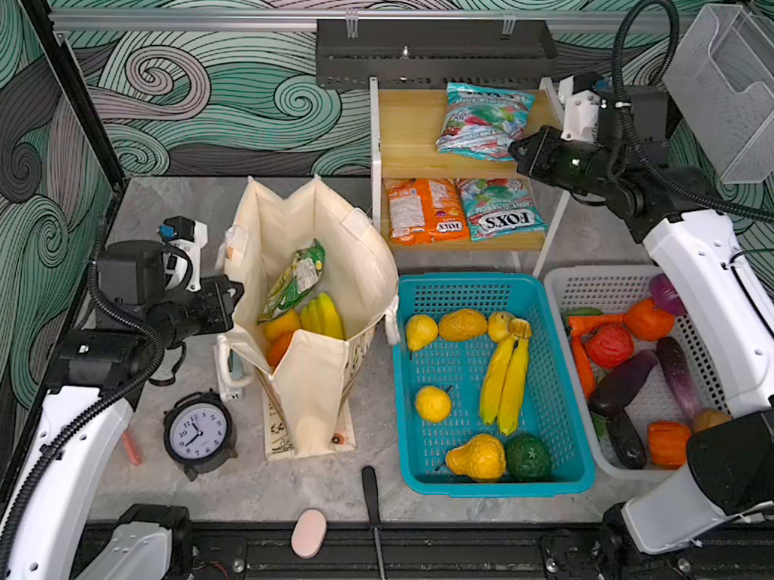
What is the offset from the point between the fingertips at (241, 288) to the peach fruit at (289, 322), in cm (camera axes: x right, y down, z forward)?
4.6, 7.9, 18.0
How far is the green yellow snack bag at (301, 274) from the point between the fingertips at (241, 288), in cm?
19.3
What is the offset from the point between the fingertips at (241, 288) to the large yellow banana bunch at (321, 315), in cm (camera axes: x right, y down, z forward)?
10.2, 6.6, 16.8
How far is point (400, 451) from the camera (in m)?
0.76
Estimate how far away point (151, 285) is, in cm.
57.0
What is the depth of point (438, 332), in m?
0.95
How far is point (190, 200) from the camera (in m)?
1.20
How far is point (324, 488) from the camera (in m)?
0.82
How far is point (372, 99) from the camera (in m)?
0.85
